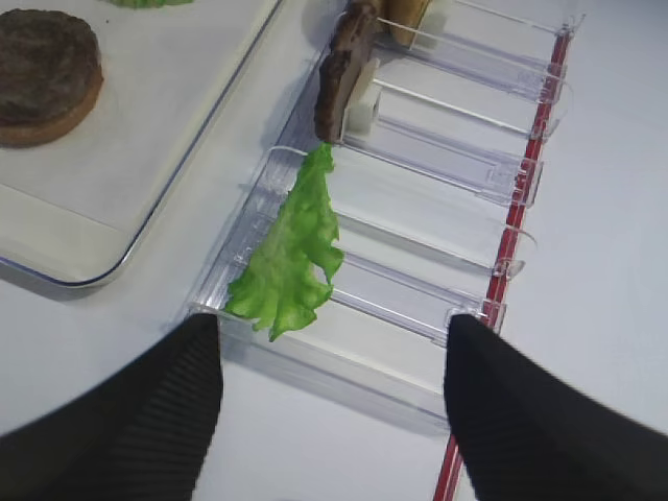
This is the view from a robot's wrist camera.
The camera depth at pixel <458, 243> is 351 mm.
In this image, the depth of pixel <237, 181> is roughly 360 mm.
Relative to the camera, pixel <386, 231> sits at a depth of 351 mm.
